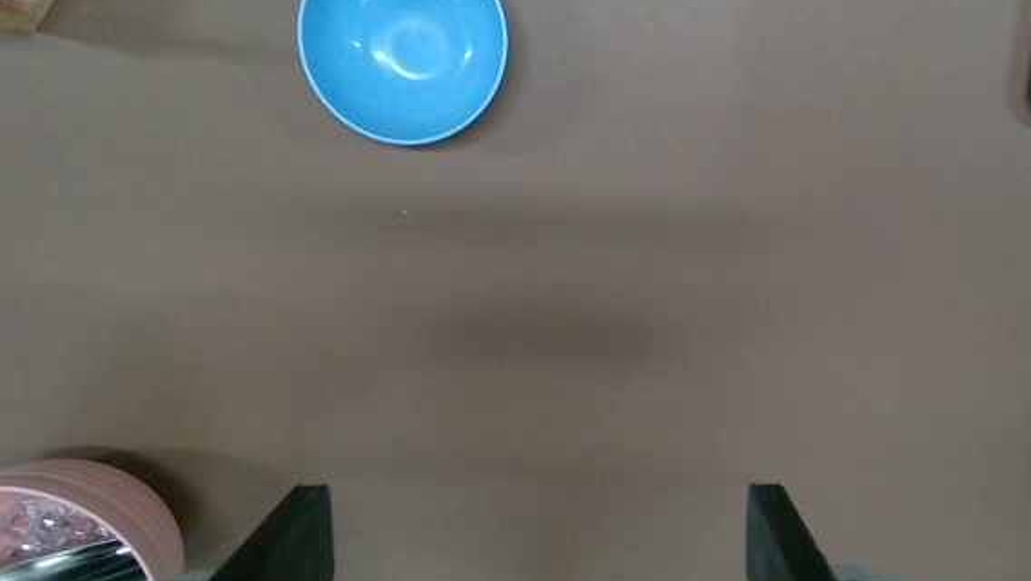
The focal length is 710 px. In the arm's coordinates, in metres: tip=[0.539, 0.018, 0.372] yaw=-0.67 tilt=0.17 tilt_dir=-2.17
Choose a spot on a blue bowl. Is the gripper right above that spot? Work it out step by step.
Blue bowl: at (402, 37)
Where the gripper would land: (565, 186)
Error right in the picture ~ -0.111 m
Error up in the picture ~ 0.111 m
Picture right, in the arm's axes = (cos(yaw), sin(yaw)) = (cos(-0.67), sin(-0.67)) = (0.784, -0.621)
Picture up, in the arm's axes = (-sin(yaw), cos(yaw)) = (0.621, 0.784)
Move = error right * picture right + error up * picture up = -0.111 * (0.784, -0.621) + 0.111 * (0.621, 0.784) = (-0.018, 0.156) m
Target = tip + move = (0.539, 0.018) + (-0.018, 0.156) = (0.521, 0.174) m
Length of the move = sqrt((-0.018)**2 + 0.156**2) = 0.157 m
Lined up (within 0.02 m)? 0.157 >= 0.02, so no
